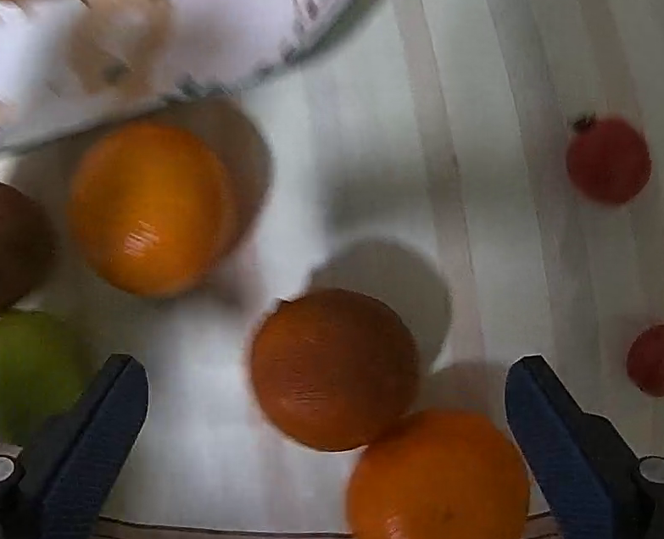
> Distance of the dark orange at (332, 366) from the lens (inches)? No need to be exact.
6 in
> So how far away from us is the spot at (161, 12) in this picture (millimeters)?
211 mm
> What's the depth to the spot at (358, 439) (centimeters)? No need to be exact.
16 cm
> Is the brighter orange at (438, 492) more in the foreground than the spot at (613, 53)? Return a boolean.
true
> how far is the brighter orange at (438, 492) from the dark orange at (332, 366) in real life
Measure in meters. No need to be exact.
0.05 m
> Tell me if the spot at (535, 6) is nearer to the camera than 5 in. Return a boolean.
false
